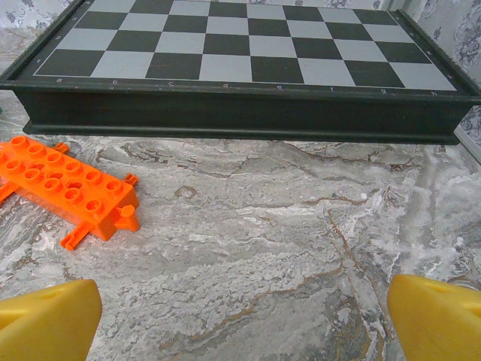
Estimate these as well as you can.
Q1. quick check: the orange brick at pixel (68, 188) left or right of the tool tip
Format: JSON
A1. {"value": "left"}

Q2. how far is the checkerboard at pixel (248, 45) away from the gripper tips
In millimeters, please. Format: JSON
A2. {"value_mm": 225}

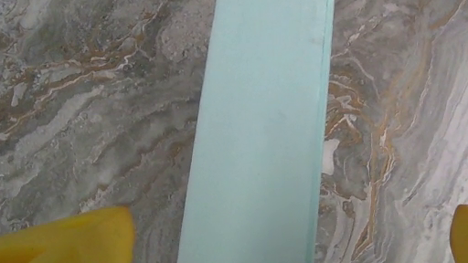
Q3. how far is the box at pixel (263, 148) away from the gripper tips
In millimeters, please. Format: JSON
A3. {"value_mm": 30}

